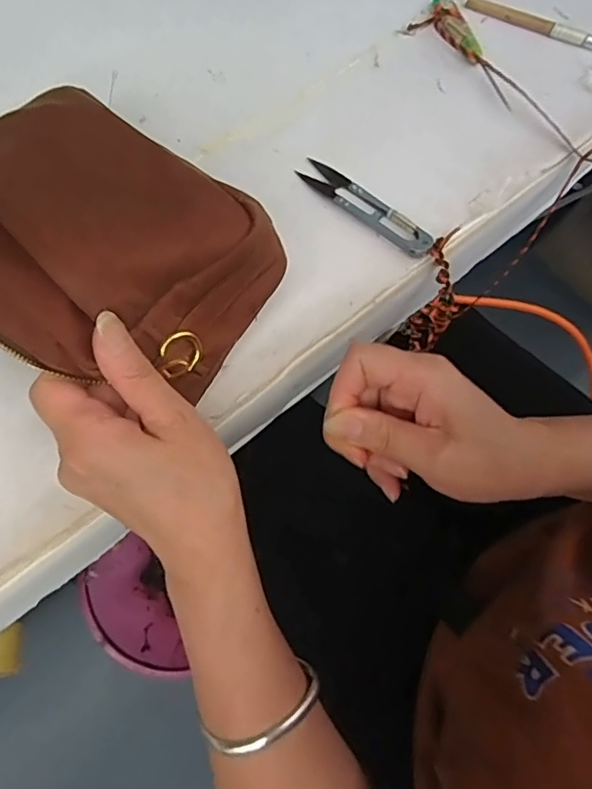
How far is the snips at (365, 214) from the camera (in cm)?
36.4
